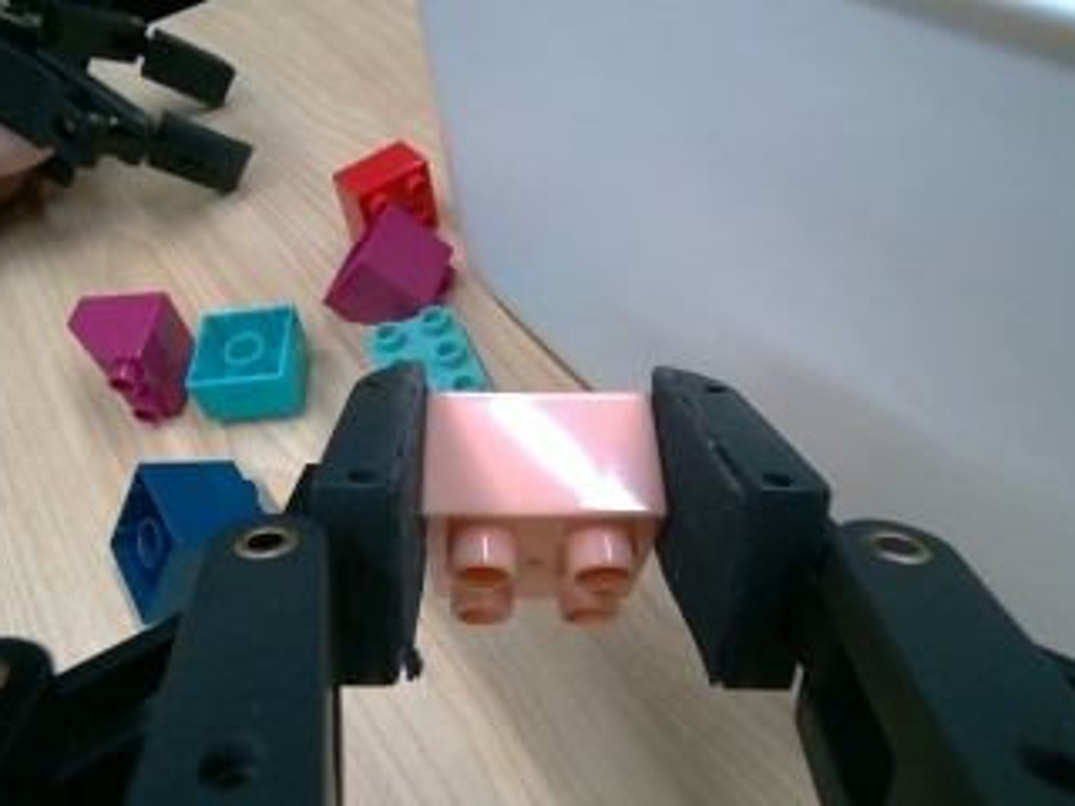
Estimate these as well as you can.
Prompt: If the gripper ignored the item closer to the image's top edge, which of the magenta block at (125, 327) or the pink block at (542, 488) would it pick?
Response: the pink block

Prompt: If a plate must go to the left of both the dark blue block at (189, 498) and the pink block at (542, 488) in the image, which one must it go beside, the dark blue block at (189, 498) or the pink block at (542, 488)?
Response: the dark blue block

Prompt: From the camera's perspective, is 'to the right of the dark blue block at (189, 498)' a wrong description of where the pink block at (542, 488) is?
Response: no

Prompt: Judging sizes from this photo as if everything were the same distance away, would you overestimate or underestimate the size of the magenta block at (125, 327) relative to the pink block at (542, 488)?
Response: underestimate

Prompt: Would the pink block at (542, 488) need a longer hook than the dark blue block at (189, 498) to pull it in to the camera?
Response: no

